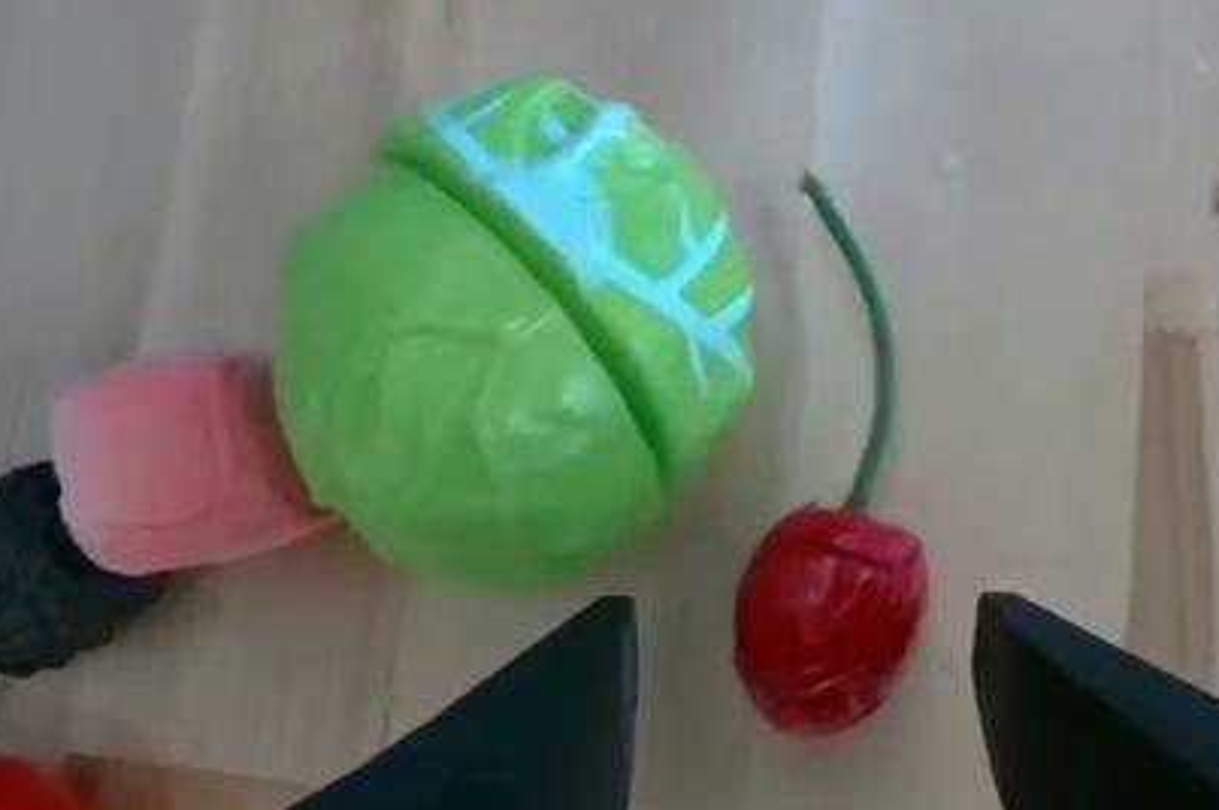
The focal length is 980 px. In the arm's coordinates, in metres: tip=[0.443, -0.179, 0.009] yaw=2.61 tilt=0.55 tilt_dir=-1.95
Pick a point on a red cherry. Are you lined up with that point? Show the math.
Red cherry: pixel (830, 615)
Where the gripper would land: (818, 634)
Offset right in the picture ≈ 0.002 m
Offset up in the picture ≈ 0.002 m
Picture right, in the arm's axes = (cos(yaw), sin(yaw)) = (cos(2.61), sin(2.61)) = (-0.862, 0.507)
Picture up, in the arm's axes = (-sin(yaw), cos(yaw)) = (-0.507, -0.862)
Move = offset right × picture right + offset up × picture up = 0.002 × (-0.862, 0.507) + 0.002 × (-0.507, -0.862) = (-0.003, -0.001) m
Goal = tip + move = (0.443, -0.179) + (-0.003, -0.001) = (0.440, -0.180) m
Distance to move = √((-0.003)² + (-0.001)²) = 0.003 m
Lined up (within 0.02 m)? 0.003 < 0.02, so yes
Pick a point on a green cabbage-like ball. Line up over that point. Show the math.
Green cabbage-like ball: pixel (518, 373)
Where the gripper would land: (818, 634)
Offset right in the picture ≈ -0.027 m
Offset up in the picture ≈ 0.025 m
Picture right, in the arm's axes = (cos(yaw), sin(yaw)) = (cos(2.61), sin(2.61)) = (-0.862, 0.507)
Picture up, in the arm's axes = (-sin(yaw), cos(yaw)) = (-0.507, -0.862)
Move = offset right × picture right + offset up × picture up = -0.027 × (-0.862, 0.507) + 0.025 × (-0.507, -0.862) = (0.011, -0.035) m
Goal = tip + move = (0.443, -0.179) + (0.011, -0.035) = (0.454, -0.214) m
Distance to move = √(0.011² + (-0.035)²) = 0.037 m
Already lined up (within 0.02 m)? 0.037 ≥ 0.02, so no
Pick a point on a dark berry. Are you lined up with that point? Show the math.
Dark berry: pixel (28, 569)
Where the gripper would land: (818, 634)
Offset right in the picture ≈ -0.092 m
Offset up in the picture ≈ 0.009 m
Picture right, in the arm's axes = (cos(yaw), sin(yaw)) = (cos(2.61), sin(2.61)) = (-0.862, 0.507)
Picture up, in the arm's axes = (-sin(yaw), cos(yaw)) = (-0.507, -0.862)
Move = offset right × picture right + offset up × picture up = -0.092 × (-0.862, 0.507) + 0.009 × (-0.507, -0.862) = (0.075, -0.054) m
Goal = tip + move = (0.443, -0.179) + (0.075, -0.054) = (0.518, -0.233) m
Distance to move = √(0.075² + (-0.054)²) = 0.092 m
Lined up (within 0.02 m)? 0.092 ≥ 0.02, so no
